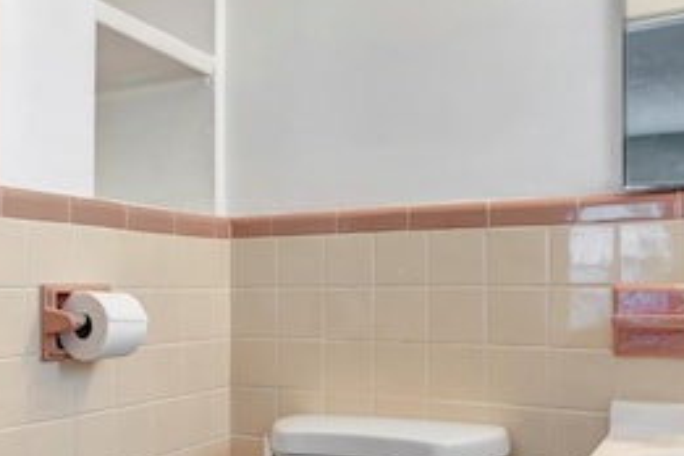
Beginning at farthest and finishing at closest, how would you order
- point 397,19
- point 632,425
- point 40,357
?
point 397,19
point 632,425
point 40,357

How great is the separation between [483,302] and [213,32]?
34.9 inches

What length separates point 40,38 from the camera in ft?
4.49

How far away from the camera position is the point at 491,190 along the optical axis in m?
1.69

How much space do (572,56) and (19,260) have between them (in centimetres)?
109

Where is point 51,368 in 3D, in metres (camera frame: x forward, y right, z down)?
(1.31, -0.50, 0.24)

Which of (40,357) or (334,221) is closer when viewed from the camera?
(40,357)

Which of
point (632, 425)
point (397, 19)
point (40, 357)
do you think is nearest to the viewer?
point (40, 357)

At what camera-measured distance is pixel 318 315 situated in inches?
70.1

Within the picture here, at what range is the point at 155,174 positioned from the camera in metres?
1.95

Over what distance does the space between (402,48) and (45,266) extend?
35.1 inches

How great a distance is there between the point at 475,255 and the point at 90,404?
0.81 metres

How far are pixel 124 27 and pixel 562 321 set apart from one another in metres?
1.02

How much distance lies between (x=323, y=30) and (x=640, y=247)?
80 cm

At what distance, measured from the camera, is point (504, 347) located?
163 cm

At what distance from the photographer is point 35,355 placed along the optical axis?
1.27 meters

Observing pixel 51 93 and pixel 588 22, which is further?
pixel 588 22

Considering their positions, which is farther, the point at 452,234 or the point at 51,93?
the point at 452,234

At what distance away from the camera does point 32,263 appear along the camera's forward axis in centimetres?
128

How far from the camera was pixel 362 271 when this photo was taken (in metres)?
1.75

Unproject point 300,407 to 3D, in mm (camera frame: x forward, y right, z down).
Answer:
(1769, -97, 399)

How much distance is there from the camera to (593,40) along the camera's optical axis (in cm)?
165

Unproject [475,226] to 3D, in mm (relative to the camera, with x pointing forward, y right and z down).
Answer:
(1678, 253, 4)
